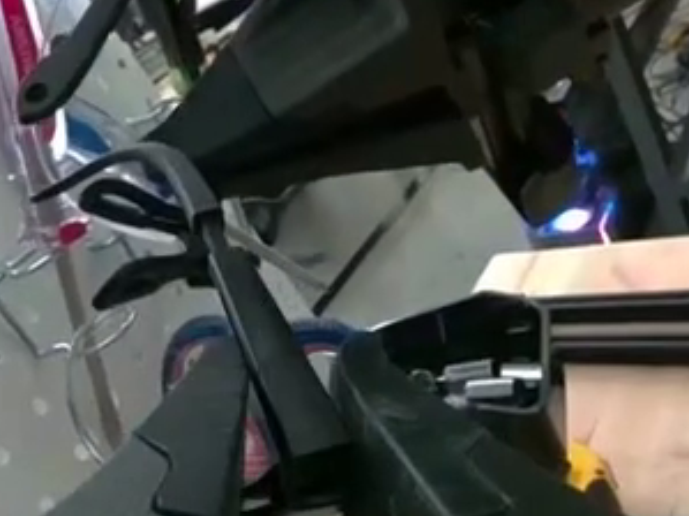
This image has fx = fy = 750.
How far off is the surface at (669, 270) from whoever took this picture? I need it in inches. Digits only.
29
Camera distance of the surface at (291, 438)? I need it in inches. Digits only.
4
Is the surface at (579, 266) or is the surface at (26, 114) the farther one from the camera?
surface at (579, 266)
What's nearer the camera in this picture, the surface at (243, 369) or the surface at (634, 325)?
surface at (243, 369)
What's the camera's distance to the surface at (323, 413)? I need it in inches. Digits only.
4
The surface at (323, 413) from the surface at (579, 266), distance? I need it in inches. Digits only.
30
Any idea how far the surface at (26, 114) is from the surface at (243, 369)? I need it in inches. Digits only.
4
